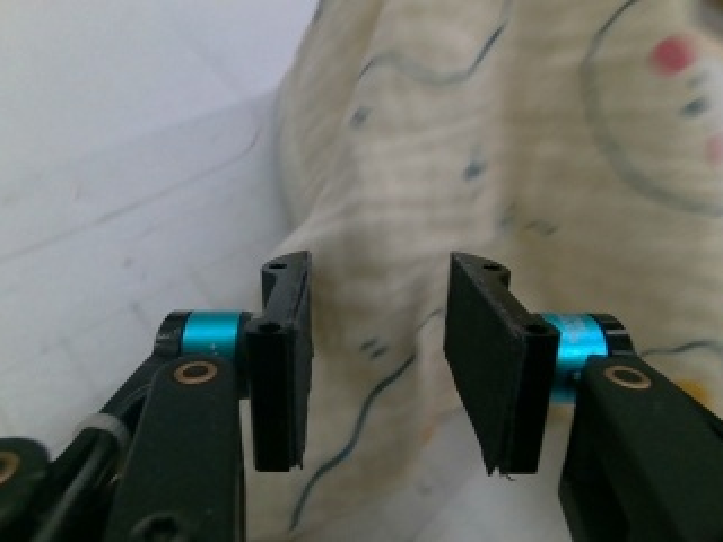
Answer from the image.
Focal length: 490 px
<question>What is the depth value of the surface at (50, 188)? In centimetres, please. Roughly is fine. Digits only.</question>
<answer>15</answer>
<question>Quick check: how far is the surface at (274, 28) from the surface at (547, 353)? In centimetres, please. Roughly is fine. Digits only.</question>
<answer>21</answer>
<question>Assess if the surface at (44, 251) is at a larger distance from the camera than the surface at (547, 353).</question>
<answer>Yes.</answer>
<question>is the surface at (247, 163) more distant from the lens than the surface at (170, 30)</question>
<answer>No.</answer>
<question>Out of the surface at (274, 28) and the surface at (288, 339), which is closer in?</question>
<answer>surface at (288, 339)</answer>
